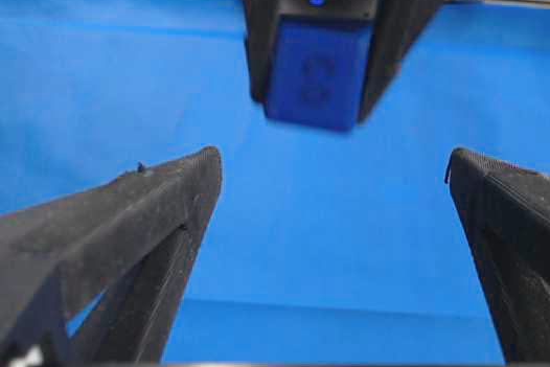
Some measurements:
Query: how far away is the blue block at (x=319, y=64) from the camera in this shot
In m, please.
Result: 0.208 m
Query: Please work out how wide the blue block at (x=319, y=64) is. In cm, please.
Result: 2.9 cm
